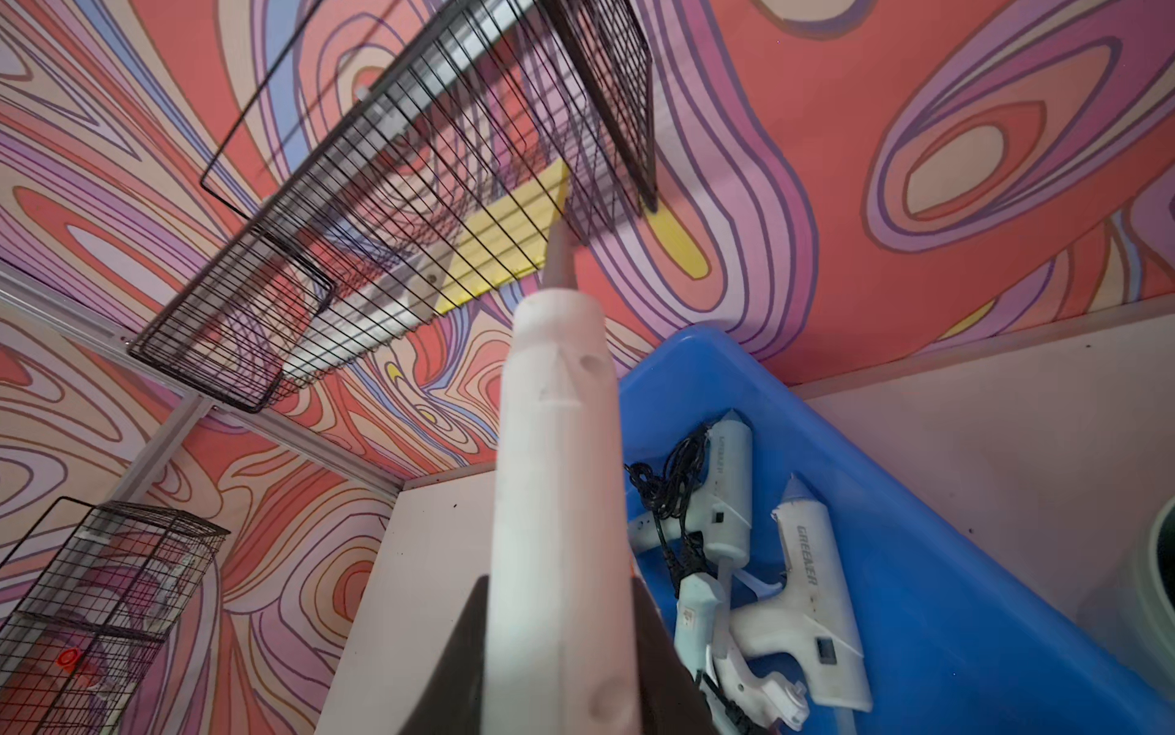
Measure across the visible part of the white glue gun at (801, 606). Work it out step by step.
Physical span ≈ 9.7 cm
Edges: (729, 625), (849, 595)
Span in the image = √((849 − 729)² + (625 − 595)²) = 124 px
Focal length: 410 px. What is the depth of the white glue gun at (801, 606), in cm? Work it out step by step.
Distance = focal length × physical span ÷ span in the image = 410 × 9.7 ÷ 124 = 32.1 cm
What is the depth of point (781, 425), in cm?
36.7
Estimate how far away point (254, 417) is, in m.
0.71
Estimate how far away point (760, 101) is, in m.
0.30
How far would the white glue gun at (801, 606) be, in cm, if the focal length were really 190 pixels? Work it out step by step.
Distance = focal length × physical span ÷ span in the image = 190 × 9.7 ÷ 124 = 14.9 cm
